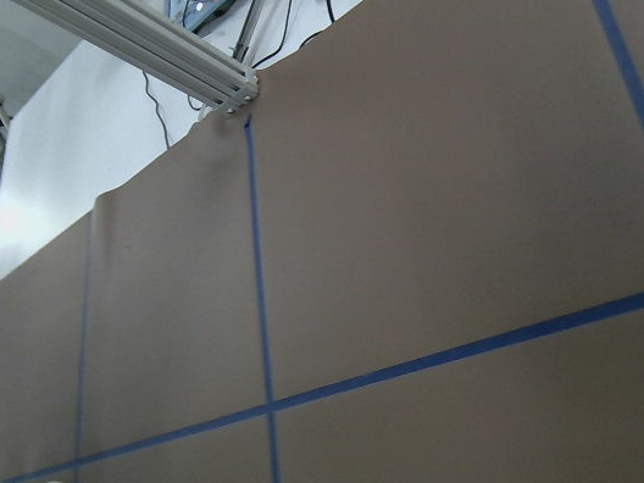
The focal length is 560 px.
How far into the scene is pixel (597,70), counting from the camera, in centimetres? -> About 41.4 cm.
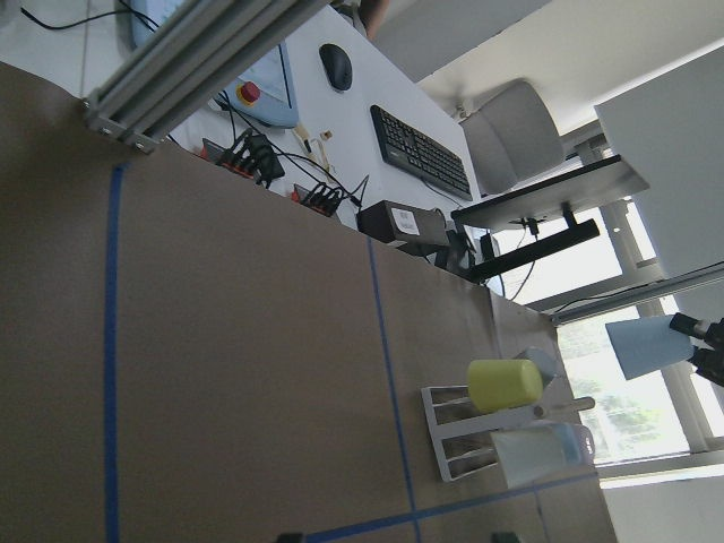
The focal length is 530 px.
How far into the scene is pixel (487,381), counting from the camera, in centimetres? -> About 73.9 cm.
